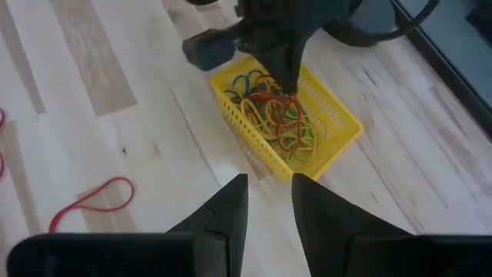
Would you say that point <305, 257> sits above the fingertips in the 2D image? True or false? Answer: False.
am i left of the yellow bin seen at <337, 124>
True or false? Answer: true
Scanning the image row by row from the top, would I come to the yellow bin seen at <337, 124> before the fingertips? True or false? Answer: True.
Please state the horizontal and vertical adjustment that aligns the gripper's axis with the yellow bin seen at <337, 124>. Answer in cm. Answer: Go 10.0 cm to the right and 3.4 cm down.
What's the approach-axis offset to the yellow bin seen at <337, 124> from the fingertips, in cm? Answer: Roughly 20.1 cm ahead of the tips.
